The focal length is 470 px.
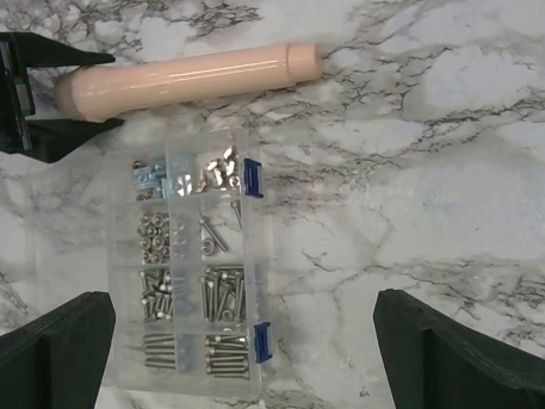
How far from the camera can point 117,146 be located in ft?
1.456

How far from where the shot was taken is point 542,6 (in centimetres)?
30.5

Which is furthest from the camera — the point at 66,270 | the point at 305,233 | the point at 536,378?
the point at 66,270

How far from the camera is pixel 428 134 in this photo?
0.326m

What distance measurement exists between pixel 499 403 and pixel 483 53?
0.296 meters

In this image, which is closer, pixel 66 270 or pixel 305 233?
pixel 305 233

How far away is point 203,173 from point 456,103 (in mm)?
200

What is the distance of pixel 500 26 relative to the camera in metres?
0.314

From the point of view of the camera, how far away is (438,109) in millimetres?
325

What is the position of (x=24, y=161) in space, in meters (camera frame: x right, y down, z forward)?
(-0.266, -0.046, 0.499)

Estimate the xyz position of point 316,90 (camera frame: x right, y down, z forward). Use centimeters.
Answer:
(3.3, -8.6, 36.4)

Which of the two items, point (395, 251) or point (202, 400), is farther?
point (202, 400)

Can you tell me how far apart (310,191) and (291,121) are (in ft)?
0.190

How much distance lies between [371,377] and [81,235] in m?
0.302

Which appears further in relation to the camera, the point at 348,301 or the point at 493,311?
the point at 348,301

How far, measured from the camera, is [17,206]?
0.498 m

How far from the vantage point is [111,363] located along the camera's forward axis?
423 millimetres

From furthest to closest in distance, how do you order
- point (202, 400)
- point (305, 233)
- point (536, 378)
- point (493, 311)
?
point (202, 400) → point (305, 233) → point (493, 311) → point (536, 378)

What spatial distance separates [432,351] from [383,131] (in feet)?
0.844

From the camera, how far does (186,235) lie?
395 millimetres

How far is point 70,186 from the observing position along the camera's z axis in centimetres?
46.5

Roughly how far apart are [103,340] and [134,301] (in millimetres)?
294

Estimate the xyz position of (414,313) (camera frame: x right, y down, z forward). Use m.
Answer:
(0.035, 0.027, 0.115)
